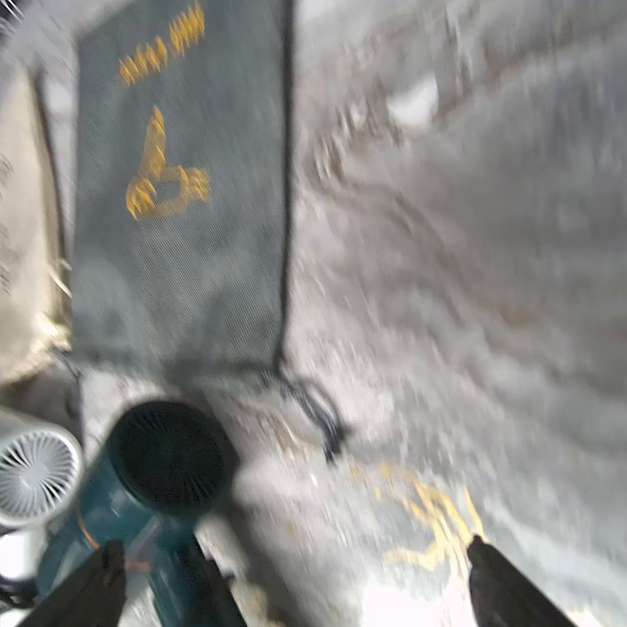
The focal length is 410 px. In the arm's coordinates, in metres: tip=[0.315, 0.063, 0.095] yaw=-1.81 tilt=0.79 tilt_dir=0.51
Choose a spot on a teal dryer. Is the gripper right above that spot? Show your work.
Teal dryer: pixel (140, 488)
Where the gripper would land: (421, 491)
Offset right in the picture ≈ -0.105 m
Offset up in the picture ≈ -0.004 m
Picture right, in the arm's axes = (cos(yaw), sin(yaw)) = (cos(-1.81), sin(-1.81)) = (-0.237, -0.972)
Picture up, in the arm's axes = (-sin(yaw), cos(yaw)) = (0.972, -0.237)
Move = offset right × picture right + offset up × picture up = -0.105 × (-0.237, -0.972) + (-0.004) × (0.972, -0.237) = (0.021, 0.103) m
New position = tip + move = (0.315, 0.063) + (0.021, 0.103) = (0.336, 0.166) m
Distance to move = √(0.021² + 0.103²) = 0.105 m
Lined up (within 0.02 m)? 0.105 ≥ 0.02, so no
